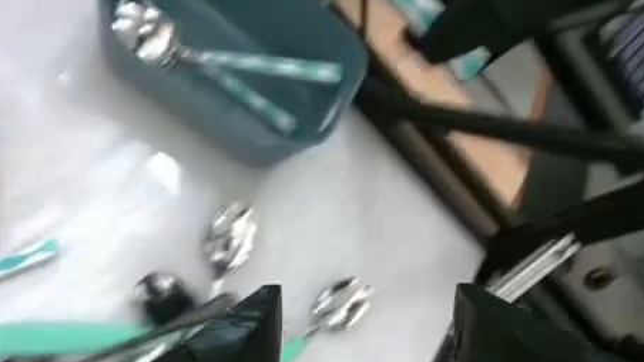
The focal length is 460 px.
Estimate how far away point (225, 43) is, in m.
0.439
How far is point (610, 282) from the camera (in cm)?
209.9
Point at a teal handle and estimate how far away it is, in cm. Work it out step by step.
Position in the image: (299, 70)
Opposite edges: (194, 58), (341, 74)
Size in the image = sqrt((341 - 194)^2 + (74 - 58)^2) = 148 px
Actual size ≈ 13.0 cm
Depth = focal length * actual size / size in the image = 460 * 13.0 / 148 = 40.4 cm
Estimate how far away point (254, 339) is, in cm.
7.8
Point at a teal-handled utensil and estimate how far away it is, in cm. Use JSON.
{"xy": [19, 262], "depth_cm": 29.4}
